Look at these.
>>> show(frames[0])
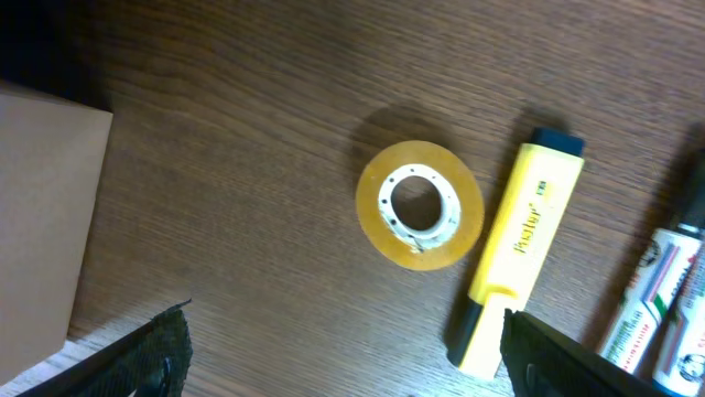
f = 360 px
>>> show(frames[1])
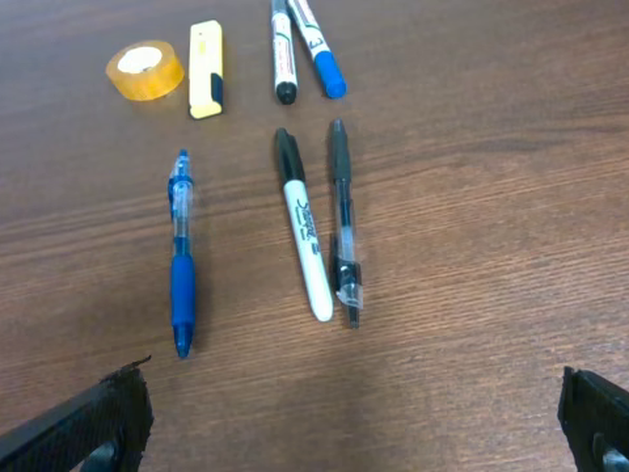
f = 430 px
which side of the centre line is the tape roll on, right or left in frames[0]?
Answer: Right
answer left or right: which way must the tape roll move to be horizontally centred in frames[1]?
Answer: Right
